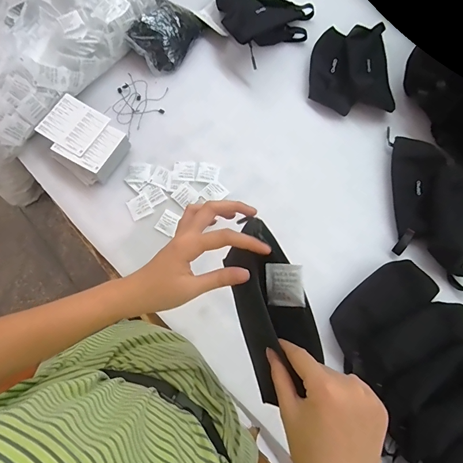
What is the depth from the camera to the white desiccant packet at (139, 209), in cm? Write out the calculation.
Opposite edges: (129, 212), (150, 201)
Real size parallel to the image plane ≈ 4.2 cm
Apparent size = √((150 − 129)² + (212 − 201)²) = 24 px
Focal length ≈ 340 px
Distance from the camera = focal length × real size ÷ apparent size = 340 × 4.2 ÷ 24 = 59.5 cm
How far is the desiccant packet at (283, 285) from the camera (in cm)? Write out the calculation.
Opposite edges: (285, 263), (285, 307)
Real size parallel to the image plane ≈ 4.3 cm
Apparent size = 307 − 263 = 44 px
Distance from the camera = focal length × real size ÷ apparent size = 340 × 4.3 ÷ 44 = 33.2 cm
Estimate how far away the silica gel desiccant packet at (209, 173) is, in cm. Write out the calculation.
Opposite edges: (197, 172), (219, 172)
Real size parallel to the image plane ≈ 4.1 cm
Apparent size = 219 − 197 = 22 px
Distance from the camera = focal length × real size ÷ apparent size = 340 × 4.1 ÷ 22 = 63.4 cm
